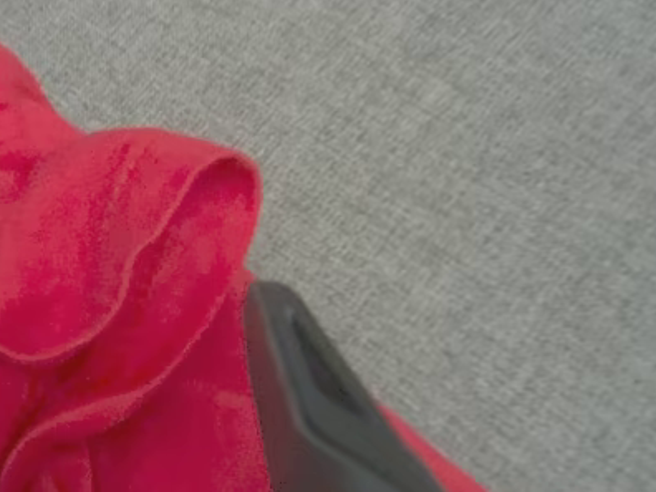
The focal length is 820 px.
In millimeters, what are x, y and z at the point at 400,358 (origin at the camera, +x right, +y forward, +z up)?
(12, 162, -21)

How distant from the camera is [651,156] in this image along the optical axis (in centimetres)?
18.1

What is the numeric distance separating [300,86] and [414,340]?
0.194 ft

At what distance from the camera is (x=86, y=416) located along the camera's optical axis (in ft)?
0.396

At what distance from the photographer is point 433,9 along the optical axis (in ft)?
0.633

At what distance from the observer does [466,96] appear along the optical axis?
18.4 centimetres

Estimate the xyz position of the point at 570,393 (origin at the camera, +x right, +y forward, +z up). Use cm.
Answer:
(4.0, 16.2, -2.5)

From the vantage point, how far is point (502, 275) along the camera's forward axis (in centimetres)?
16.9

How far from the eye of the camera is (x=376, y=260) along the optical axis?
0.169 m

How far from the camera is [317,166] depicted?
0.176 metres

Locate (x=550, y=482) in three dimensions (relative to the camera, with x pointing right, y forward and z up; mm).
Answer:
(35, 156, -40)

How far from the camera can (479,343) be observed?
0.538 ft

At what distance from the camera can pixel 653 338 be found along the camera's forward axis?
0.546 ft
